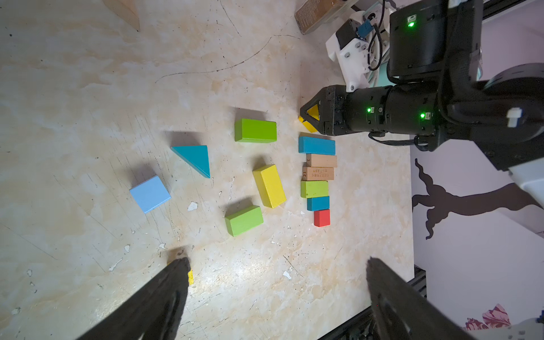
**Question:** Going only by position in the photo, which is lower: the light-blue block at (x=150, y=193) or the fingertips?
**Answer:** the fingertips

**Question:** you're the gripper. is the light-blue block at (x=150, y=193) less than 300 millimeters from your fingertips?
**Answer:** yes

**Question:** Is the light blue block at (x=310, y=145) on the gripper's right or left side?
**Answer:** right

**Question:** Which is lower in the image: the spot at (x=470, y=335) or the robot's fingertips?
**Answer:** the spot at (x=470, y=335)

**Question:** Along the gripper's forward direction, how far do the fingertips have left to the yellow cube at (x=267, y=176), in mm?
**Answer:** around 191 millimeters

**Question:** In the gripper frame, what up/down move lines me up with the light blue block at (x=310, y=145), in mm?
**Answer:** down: 49 millimeters

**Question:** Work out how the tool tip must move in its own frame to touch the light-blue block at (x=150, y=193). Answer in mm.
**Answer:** left: 137 millimeters / down: 35 millimeters / forward: 112 millimeters

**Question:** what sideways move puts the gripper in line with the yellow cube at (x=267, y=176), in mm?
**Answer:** left: 10 millimeters

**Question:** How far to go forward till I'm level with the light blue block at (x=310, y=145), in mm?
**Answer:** around 278 millimeters

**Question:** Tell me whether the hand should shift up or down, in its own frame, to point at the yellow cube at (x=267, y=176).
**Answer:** down

